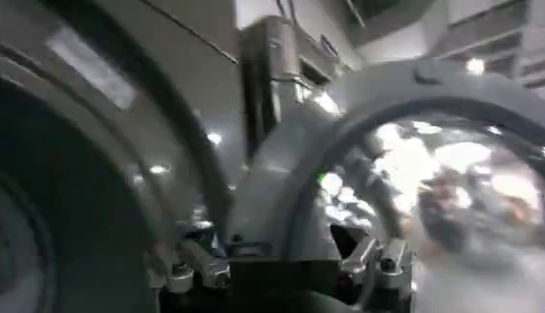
Of the two, the point at (x=287, y=100) and the point at (x=195, y=129), which one is farther back? -> I think the point at (x=287, y=100).
What's the camera depth reading for the point at (x=287, y=79)? -> It's about 592 mm away.
How much is the distance from the point at (x=287, y=79) to the point at (x=286, y=70)? -> Roughly 19 mm in a straight line.
How far does the point at (x=286, y=70) lie from the point of view of this shot? -> It's about 595 mm away.
I want to know how far the point at (x=195, y=129) is from the point at (x=287, y=100). -> About 260 mm, straight-line.
